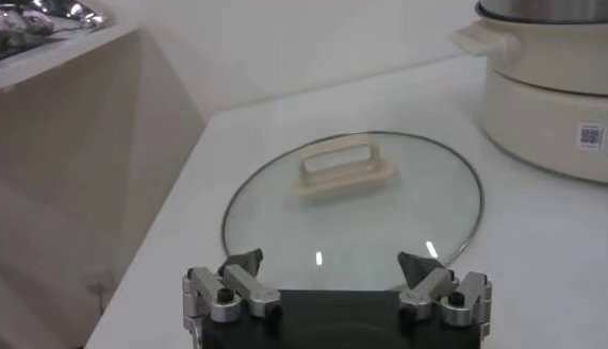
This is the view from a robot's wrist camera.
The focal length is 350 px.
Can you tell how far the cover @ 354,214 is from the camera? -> ~36.2 centimetres
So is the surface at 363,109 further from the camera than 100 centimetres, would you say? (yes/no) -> no
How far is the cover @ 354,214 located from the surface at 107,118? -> ~61.9 centimetres
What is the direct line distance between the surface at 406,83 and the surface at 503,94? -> ~26.7 centimetres
